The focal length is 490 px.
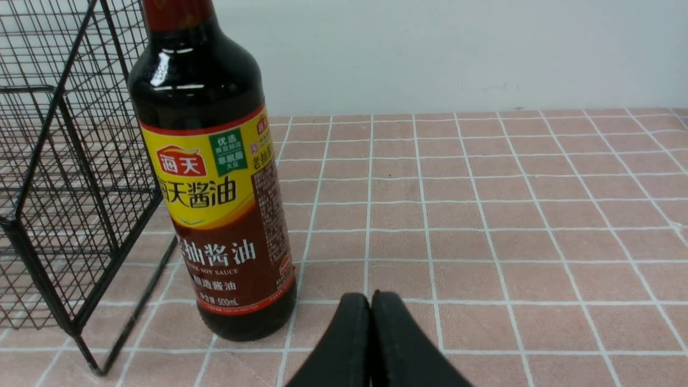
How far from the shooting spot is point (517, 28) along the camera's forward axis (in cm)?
51.0

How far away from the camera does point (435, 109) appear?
570 mm

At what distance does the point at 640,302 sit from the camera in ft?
1.031

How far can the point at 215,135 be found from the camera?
0.209m

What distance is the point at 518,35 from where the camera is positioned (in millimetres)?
515

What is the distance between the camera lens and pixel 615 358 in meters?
0.283

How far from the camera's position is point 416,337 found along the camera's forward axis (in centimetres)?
9.2

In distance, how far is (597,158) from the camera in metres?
0.456

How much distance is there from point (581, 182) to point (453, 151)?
0.119 meters

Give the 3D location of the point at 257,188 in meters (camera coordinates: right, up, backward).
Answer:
(-0.047, 0.007, -0.237)

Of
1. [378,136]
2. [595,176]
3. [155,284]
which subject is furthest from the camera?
[378,136]

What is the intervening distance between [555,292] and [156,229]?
0.311 metres

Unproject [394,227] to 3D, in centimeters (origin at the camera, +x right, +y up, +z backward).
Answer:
(3.2, -2.0, -39.0)

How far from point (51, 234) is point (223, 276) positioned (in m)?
0.235

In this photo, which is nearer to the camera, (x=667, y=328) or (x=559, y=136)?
(x=667, y=328)

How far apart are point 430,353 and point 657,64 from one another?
0.570 metres

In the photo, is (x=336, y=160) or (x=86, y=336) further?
(x=336, y=160)

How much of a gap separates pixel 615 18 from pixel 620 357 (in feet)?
1.215

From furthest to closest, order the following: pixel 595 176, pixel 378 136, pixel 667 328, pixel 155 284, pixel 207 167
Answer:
pixel 378 136 > pixel 595 176 > pixel 155 284 > pixel 667 328 > pixel 207 167

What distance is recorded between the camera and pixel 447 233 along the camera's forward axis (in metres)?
0.381

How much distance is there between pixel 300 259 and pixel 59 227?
0.706 feet

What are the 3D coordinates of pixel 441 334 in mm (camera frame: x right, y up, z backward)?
(54, -82, -302)
